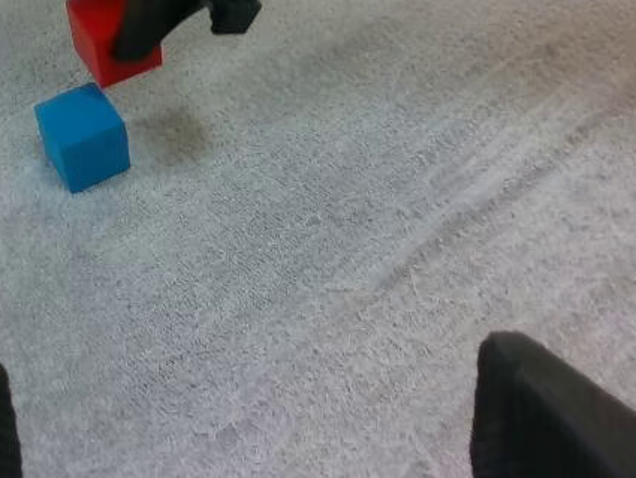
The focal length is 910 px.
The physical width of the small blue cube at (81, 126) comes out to 4.8 cm.
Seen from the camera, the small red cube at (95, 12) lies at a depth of 46.6 cm.
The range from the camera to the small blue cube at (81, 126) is 48.5 cm.
